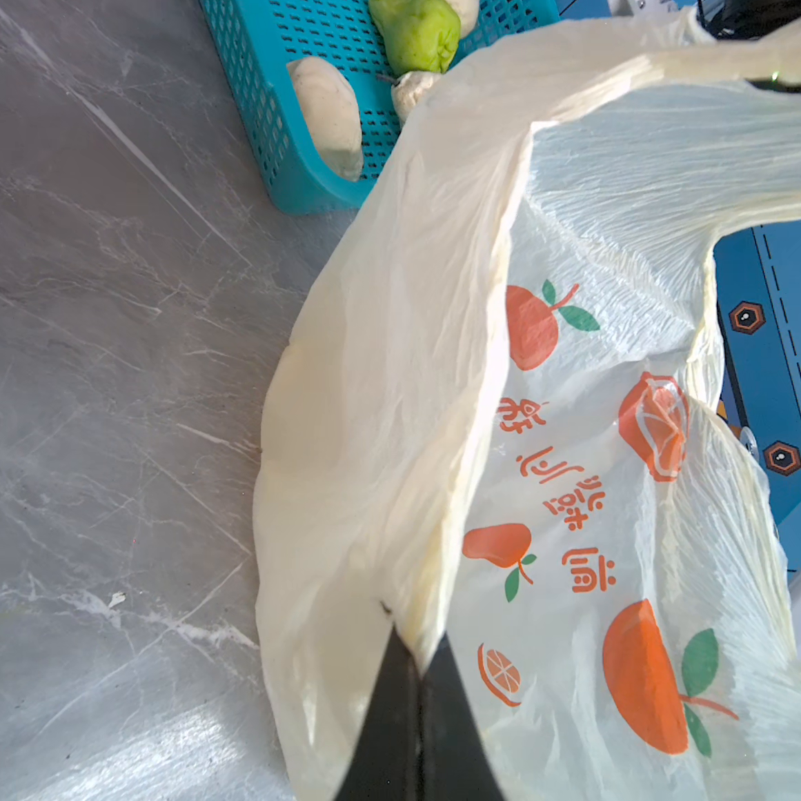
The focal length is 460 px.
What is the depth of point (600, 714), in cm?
21.0
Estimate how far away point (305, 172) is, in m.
0.28
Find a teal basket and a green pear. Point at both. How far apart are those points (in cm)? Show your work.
Teal basket: at (294, 14), depth ≈ 39.4 cm
Green pear: at (414, 17), depth ≈ 41.0 cm
Difference across the image ≈ 10.2 cm
Depth difference = 41.0 - 39.4 = 1.6 cm
Distance = √(difference across the image² + depth difference²) = √(10.2² + 1.6²) = 10.3 cm
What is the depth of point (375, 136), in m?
0.42
